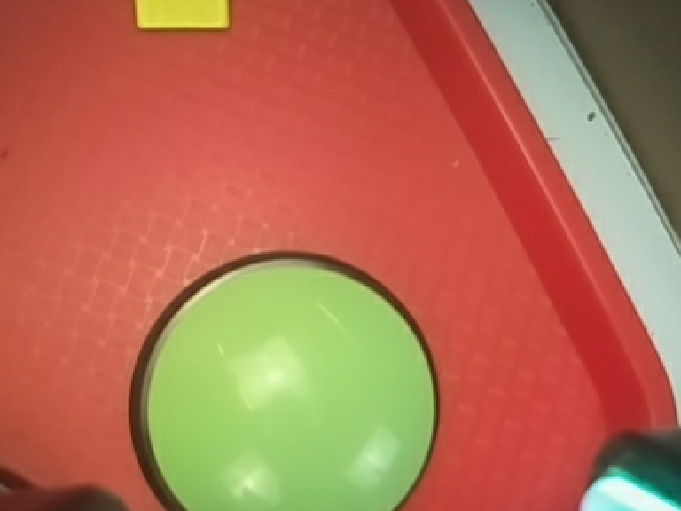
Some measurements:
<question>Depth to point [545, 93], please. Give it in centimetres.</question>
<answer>Approximately 20.6 cm.</answer>
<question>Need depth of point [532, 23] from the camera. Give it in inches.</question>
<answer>It's roughly 8.3 in from the lens.</answer>
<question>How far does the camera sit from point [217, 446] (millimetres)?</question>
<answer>Close to 139 mm.</answer>
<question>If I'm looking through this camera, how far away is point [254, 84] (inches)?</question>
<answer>About 7.4 in.</answer>
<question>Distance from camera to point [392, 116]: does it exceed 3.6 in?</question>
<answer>Yes</answer>
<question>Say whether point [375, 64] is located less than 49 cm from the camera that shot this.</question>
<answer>Yes</answer>
